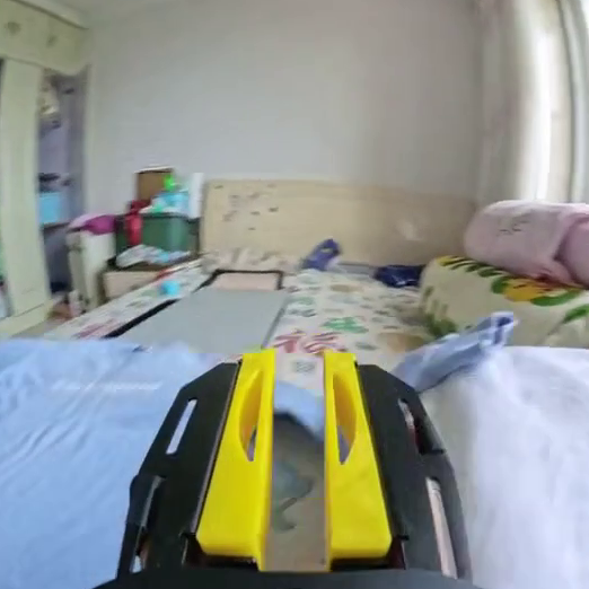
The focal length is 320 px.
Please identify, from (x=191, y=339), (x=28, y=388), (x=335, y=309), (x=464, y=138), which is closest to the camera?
(x=28, y=388)

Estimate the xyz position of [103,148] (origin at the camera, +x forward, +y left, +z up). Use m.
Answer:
(2.412, 1.631, 1.344)

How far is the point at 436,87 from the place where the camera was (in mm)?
2056

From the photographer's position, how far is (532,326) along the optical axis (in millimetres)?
547

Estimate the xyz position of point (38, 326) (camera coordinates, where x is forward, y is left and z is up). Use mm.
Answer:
(2167, 2121, -162)

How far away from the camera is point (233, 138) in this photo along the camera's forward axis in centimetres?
232.7

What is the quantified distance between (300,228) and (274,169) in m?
0.487

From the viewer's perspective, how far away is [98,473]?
0.357 m

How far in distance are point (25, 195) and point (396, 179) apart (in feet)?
9.495

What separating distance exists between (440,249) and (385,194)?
56.4cm

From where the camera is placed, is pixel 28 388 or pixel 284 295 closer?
pixel 28 388

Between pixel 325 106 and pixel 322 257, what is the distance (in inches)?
45.22

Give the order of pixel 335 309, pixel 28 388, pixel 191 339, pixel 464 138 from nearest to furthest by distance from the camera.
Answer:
pixel 28 388 < pixel 191 339 < pixel 335 309 < pixel 464 138

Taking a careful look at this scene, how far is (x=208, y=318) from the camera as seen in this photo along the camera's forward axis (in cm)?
107.8

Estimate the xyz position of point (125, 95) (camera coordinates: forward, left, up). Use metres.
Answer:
(2.321, 1.416, 1.788)

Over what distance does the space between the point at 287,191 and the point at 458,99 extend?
58.77 inches

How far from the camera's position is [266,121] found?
2278mm

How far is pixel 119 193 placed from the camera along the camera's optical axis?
2472mm

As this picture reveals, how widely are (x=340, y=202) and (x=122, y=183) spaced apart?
1.793 metres

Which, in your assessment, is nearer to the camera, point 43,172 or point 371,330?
point 371,330

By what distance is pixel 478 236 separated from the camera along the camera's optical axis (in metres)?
1.075

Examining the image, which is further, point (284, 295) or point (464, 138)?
point (464, 138)

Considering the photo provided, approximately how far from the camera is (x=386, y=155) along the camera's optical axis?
87.06 inches
